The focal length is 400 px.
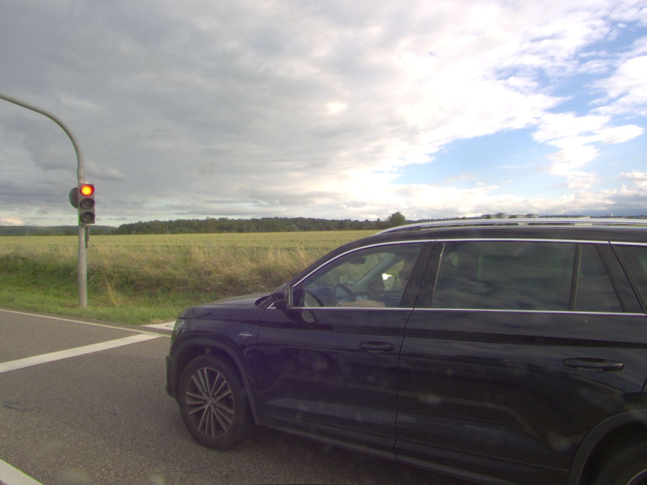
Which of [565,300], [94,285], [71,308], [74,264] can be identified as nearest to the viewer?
[565,300]

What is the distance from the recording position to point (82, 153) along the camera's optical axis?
11.2 metres

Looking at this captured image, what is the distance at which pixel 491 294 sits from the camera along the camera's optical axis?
85.8 inches

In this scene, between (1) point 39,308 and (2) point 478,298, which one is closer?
(2) point 478,298

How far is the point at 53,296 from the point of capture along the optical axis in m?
13.9

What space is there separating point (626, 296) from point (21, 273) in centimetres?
2416

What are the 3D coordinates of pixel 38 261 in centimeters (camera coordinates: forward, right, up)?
(1917, -1433, -91)

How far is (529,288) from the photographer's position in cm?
222

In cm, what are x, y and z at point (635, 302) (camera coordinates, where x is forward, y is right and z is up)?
(193, 144, -27)

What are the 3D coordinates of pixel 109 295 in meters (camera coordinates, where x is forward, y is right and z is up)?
(14.31, -7.98, -1.90)

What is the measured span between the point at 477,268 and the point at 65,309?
1086cm

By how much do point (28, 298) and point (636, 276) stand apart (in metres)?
15.7

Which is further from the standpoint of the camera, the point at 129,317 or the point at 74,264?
the point at 74,264

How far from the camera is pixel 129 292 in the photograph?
46.6ft

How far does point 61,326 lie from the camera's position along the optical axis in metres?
7.85

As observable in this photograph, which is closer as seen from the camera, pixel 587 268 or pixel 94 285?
pixel 587 268

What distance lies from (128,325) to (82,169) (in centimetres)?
556

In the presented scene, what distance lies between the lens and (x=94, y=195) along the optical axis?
438 inches

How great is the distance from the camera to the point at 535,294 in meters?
2.19

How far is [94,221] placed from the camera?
36.4 ft

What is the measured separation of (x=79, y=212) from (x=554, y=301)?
12121 mm

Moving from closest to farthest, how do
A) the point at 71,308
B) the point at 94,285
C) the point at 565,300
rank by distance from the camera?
the point at 565,300 < the point at 71,308 < the point at 94,285

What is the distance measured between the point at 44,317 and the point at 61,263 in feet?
32.6
